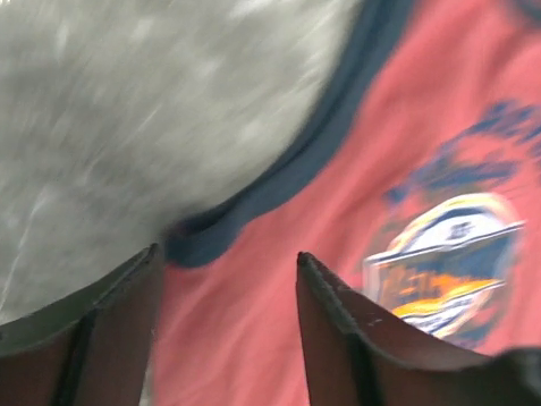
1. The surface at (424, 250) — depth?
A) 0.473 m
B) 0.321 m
B
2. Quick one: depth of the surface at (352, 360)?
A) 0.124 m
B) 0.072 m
B
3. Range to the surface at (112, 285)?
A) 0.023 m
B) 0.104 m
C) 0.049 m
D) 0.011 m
B
